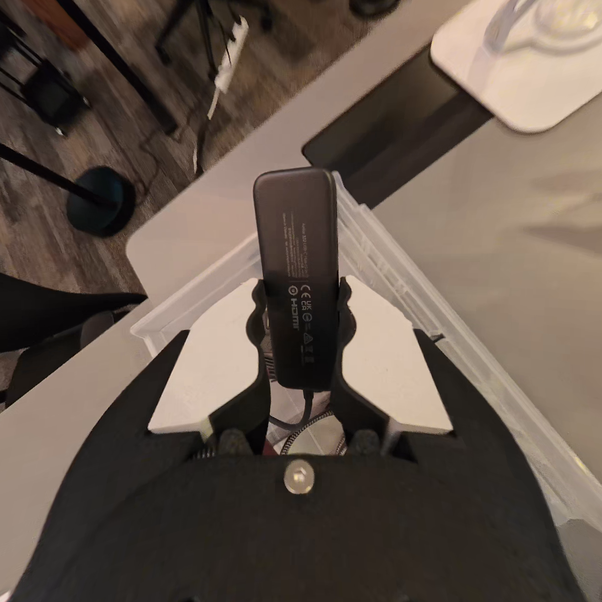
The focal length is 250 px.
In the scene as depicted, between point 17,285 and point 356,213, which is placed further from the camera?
point 17,285

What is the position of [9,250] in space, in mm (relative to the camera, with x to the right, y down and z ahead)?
(-1769, -304, 1533)

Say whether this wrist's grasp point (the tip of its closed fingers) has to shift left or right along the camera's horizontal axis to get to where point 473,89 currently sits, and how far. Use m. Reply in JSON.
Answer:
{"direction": "right", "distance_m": 0.186}

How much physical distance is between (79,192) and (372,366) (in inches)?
67.41

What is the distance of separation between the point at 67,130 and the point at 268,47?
4.340ft

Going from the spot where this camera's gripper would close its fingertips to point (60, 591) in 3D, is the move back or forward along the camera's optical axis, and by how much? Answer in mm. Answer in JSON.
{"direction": "back", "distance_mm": 106}

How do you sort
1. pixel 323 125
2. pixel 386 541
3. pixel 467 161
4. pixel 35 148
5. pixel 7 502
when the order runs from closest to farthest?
pixel 386 541
pixel 467 161
pixel 323 125
pixel 7 502
pixel 35 148

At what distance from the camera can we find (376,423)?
0.210 feet

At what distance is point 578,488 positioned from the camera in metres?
0.150

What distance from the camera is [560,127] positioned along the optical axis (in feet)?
0.831

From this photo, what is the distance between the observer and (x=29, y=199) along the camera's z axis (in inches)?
61.15

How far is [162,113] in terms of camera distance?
4.467 ft

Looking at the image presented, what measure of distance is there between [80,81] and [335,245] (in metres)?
2.436

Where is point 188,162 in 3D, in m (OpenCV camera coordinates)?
(-0.594, -0.732, 1.332)

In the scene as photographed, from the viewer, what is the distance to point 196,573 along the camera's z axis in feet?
0.125

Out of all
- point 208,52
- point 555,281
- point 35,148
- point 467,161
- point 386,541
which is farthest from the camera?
point 35,148

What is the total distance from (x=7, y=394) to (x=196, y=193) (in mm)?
987

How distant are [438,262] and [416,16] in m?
0.302

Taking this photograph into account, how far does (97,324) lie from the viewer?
0.576 metres

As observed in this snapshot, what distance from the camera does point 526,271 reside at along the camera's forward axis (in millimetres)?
244

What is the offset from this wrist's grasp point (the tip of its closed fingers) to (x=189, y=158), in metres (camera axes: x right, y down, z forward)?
(-0.590, -0.740, 1.191)

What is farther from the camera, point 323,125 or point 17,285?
point 17,285

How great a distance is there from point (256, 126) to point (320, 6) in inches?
27.12

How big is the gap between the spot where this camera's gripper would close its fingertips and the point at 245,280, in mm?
135

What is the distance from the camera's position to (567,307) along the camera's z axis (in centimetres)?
23.3

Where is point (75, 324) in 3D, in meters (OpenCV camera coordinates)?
(-0.635, 0.065, 0.710)

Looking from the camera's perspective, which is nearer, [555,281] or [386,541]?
[386,541]
